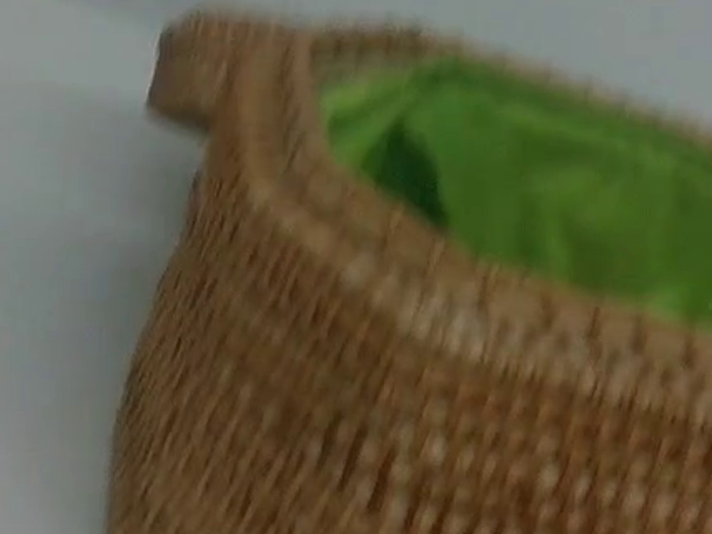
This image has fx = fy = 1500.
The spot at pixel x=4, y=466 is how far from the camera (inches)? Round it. 17
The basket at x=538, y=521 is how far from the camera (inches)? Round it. 13
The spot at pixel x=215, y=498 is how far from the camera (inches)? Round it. 13
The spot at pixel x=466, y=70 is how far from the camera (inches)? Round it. 17
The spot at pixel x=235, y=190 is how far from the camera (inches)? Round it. 13
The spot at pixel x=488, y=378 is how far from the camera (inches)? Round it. 12
